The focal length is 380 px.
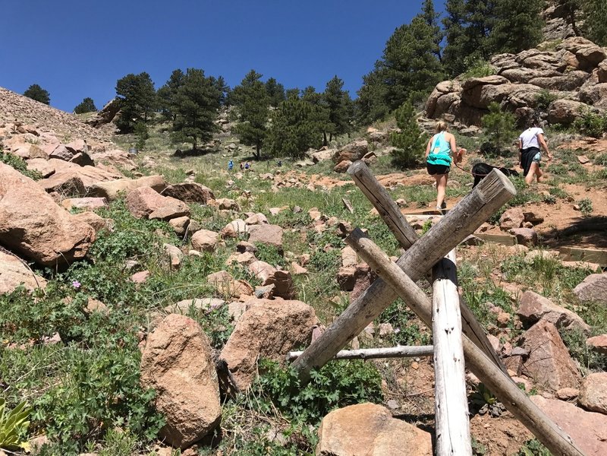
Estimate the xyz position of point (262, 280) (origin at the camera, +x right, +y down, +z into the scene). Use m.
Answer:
(-0.45, 0.58, 4.18)

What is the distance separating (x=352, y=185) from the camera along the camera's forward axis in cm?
1345

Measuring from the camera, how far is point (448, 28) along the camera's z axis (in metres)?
33.0

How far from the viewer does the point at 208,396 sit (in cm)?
229

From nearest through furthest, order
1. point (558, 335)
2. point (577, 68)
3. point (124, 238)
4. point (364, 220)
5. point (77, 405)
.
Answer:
point (77, 405)
point (558, 335)
point (124, 238)
point (364, 220)
point (577, 68)

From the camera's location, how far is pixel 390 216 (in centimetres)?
231

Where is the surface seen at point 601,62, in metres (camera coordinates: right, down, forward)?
(13.81, -7.65, 17.53)

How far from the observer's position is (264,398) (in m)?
2.59

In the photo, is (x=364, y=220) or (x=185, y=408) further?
(x=364, y=220)

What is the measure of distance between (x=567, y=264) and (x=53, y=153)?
10.4m

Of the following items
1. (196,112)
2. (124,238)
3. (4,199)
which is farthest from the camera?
(196,112)

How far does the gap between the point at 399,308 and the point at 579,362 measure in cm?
155

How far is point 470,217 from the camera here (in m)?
2.01

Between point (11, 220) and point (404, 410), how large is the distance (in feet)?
12.8

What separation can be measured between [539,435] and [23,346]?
342 centimetres

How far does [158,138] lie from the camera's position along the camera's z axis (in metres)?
38.2

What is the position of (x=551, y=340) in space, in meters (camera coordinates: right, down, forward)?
(1.99, 0.90, 3.04)

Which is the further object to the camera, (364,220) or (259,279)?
(364,220)

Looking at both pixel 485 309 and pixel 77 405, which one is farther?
pixel 485 309

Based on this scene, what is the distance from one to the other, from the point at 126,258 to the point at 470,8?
121 ft

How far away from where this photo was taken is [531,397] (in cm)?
264

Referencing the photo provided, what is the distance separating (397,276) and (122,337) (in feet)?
7.21

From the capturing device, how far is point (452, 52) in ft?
106
